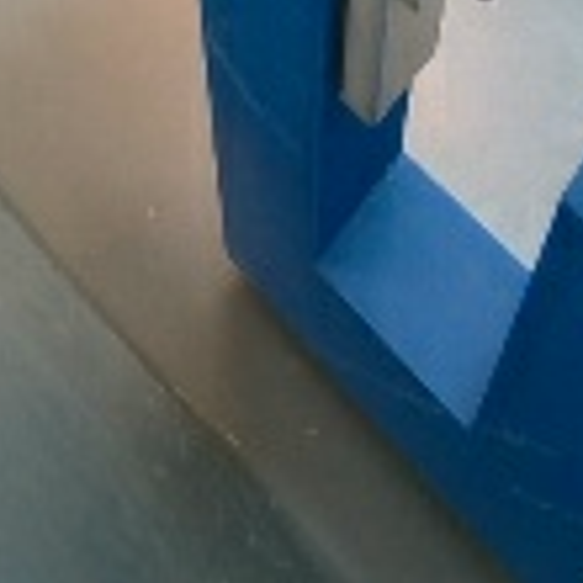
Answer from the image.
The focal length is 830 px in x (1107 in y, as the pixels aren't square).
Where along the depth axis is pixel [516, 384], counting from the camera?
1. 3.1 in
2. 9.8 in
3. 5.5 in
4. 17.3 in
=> 3.
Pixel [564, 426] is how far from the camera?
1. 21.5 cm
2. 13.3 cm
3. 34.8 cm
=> 2.
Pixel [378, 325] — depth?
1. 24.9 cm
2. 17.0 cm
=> 2.
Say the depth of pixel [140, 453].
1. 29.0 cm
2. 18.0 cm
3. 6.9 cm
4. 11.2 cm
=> 2.
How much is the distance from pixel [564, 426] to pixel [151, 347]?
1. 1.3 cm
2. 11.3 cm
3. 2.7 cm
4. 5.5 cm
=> 2.
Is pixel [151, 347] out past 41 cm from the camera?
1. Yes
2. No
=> 2.
